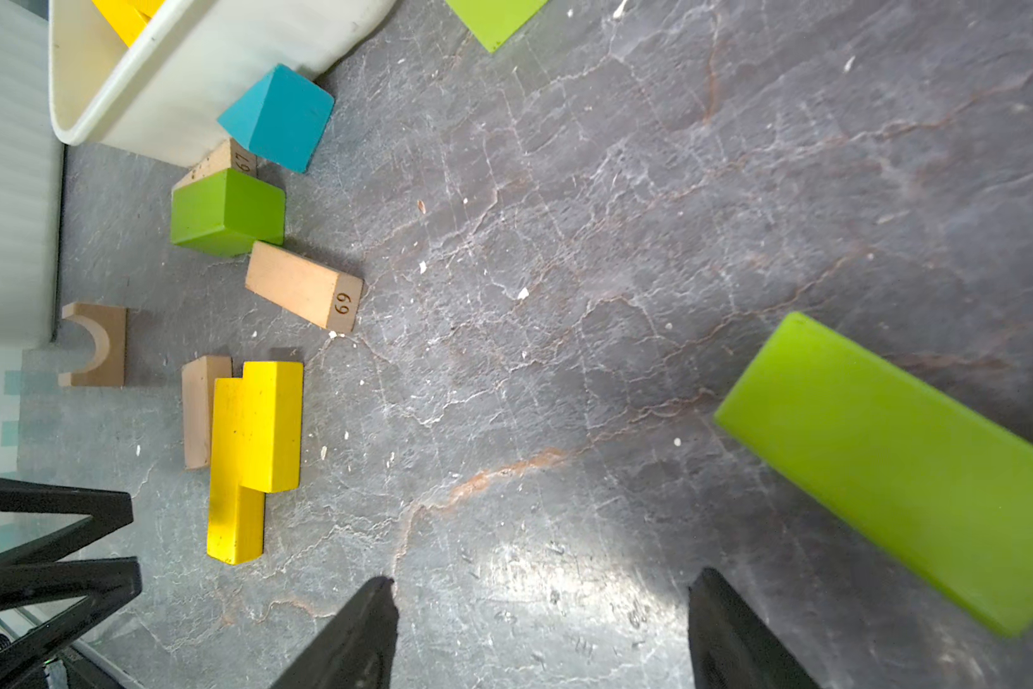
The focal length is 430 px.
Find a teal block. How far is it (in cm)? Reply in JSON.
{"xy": [278, 117], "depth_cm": 20.5}
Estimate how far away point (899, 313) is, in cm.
10.4
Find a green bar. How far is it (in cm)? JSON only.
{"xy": [999, 523], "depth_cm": 7.3}
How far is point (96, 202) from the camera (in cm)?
39.1
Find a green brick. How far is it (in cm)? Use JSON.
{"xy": [228, 212], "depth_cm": 21.3}
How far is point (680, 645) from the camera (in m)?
0.13
